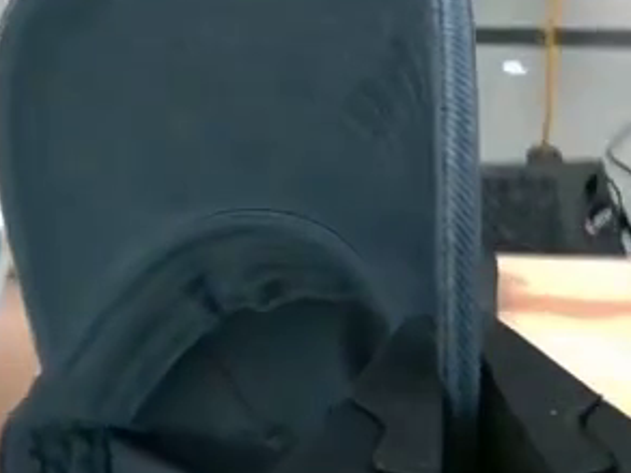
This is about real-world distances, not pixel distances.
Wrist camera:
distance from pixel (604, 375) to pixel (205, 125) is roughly 38.1 cm
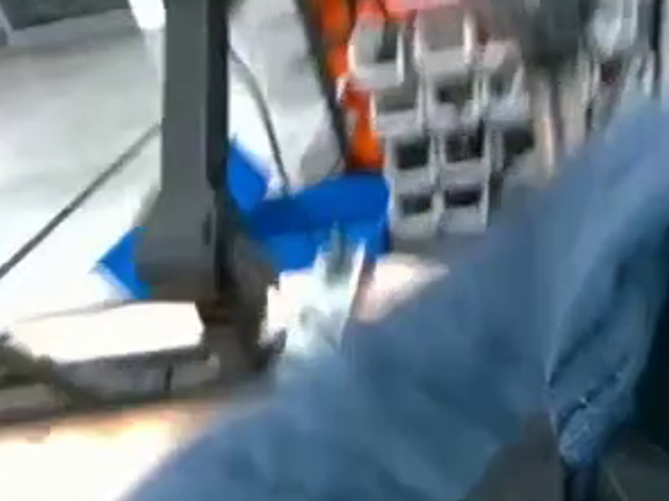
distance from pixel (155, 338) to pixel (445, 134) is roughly 159.5 cm
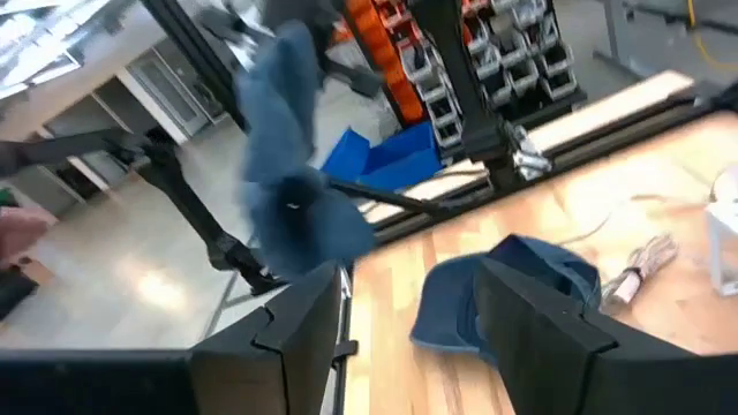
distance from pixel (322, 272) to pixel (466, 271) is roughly 54.0 cm
